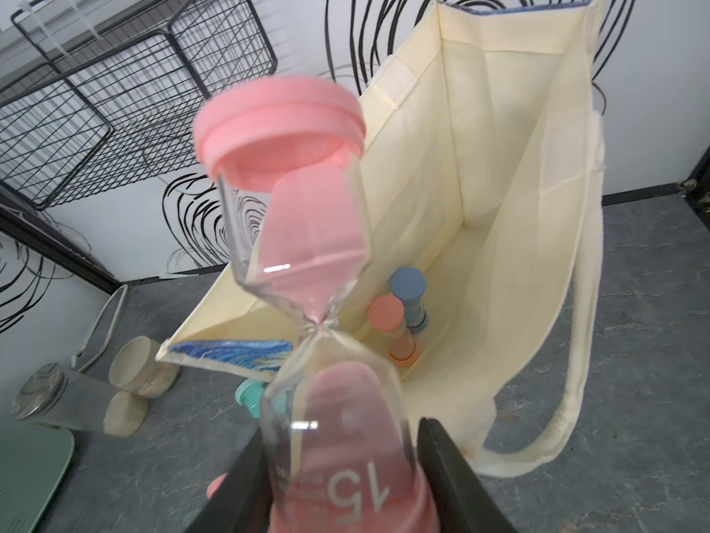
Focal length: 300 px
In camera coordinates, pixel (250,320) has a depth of 18.9 centimetres.
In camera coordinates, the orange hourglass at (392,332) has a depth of 35.7 centimetres.
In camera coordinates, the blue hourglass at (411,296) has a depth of 35.6 centimetres.
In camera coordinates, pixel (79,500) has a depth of 45.4 centimetres.
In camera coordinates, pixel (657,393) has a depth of 32.2 centimetres.
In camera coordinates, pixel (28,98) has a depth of 39.3 centimetres.
